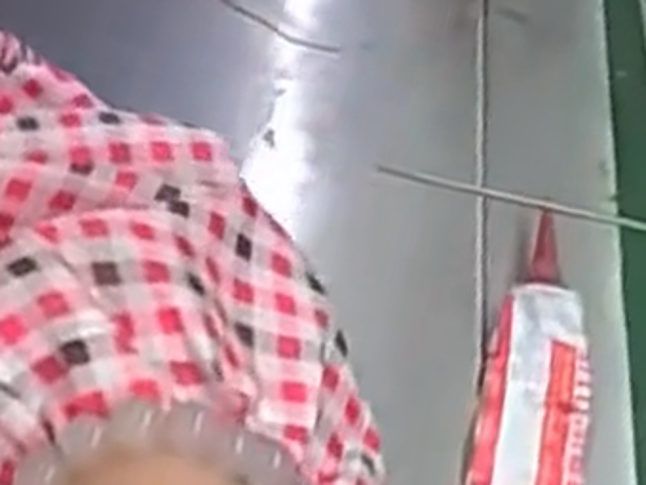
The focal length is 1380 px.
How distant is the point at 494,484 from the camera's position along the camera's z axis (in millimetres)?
434

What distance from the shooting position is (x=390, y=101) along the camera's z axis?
55.2 cm

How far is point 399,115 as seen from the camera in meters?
0.55

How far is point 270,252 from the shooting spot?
0.836 ft

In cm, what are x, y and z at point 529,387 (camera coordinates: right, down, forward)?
(6.7, 4.7, 45.0)

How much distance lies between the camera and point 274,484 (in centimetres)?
21.3

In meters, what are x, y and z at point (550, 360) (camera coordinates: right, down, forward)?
(0.074, 0.038, 0.451)

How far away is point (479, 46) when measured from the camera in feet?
1.82

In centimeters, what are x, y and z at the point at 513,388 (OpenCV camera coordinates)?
(6.2, 4.7, 45.1)

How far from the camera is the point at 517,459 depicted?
0.44m

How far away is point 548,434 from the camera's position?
17.25 inches

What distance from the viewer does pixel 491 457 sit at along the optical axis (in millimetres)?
438
